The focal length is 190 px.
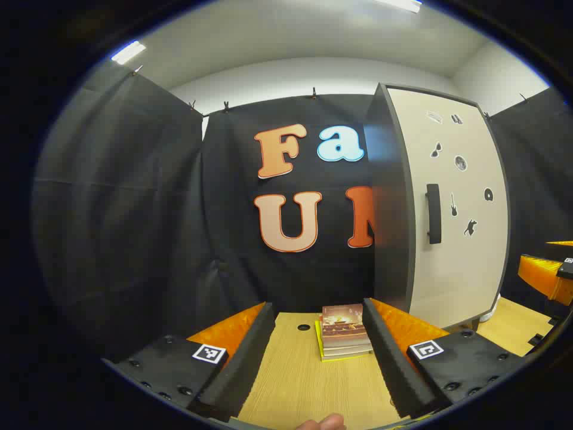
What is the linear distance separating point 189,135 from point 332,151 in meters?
0.751

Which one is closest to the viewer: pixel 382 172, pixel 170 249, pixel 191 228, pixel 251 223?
pixel 382 172

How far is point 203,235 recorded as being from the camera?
2.850 ft

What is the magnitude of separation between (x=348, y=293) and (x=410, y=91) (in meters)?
0.975

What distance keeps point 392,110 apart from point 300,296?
0.962 metres

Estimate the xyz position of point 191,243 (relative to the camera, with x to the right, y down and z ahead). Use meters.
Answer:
(-0.440, 0.145, 0.804)

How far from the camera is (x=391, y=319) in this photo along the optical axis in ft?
0.314

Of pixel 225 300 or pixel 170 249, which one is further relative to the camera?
pixel 225 300

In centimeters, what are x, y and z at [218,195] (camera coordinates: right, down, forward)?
(-34.6, -10.9, 92.5)

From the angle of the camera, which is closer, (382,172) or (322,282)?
(382,172)

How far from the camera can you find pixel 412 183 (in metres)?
0.350

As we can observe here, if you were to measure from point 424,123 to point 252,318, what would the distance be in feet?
1.772

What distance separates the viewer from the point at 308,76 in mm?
903

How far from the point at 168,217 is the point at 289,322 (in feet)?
2.498

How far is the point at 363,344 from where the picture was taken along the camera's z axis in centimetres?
43.4

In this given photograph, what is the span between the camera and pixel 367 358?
43.1cm

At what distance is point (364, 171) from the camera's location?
0.841 metres

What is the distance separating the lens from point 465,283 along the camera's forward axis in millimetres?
314

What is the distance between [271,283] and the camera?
94.1 cm

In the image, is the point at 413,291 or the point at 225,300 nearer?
the point at 413,291

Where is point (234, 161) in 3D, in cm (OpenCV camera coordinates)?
(-28.1, -31.3, 95.4)

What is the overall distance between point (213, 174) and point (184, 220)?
306 millimetres

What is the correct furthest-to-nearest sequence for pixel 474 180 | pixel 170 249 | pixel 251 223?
1. pixel 251 223
2. pixel 170 249
3. pixel 474 180
